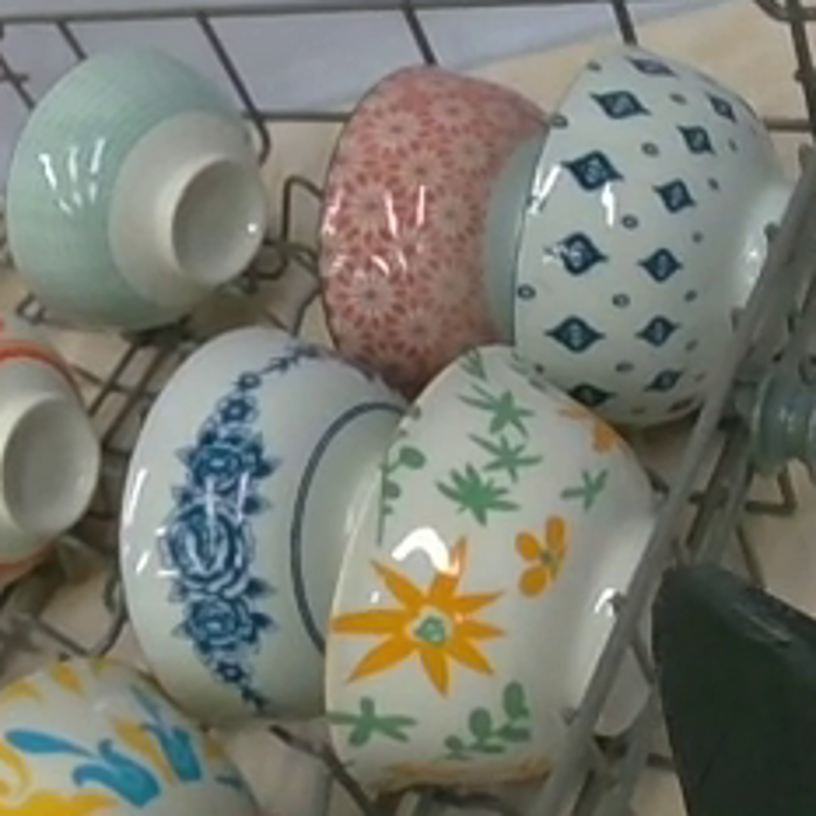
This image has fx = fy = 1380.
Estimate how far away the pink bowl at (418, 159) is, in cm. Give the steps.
True span ≈ 4.9 cm
Edge pixels: (324, 211), (485, 243)
Span in the image = sqrt((485 - 324)^2 + (243 - 211)^2) = 164 px
Depth = focal length * true span / span in the image = 1380 * 4.9 / 164 = 41.2 cm
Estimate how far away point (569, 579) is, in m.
0.311
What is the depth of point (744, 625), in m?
0.123
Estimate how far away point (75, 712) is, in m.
0.331
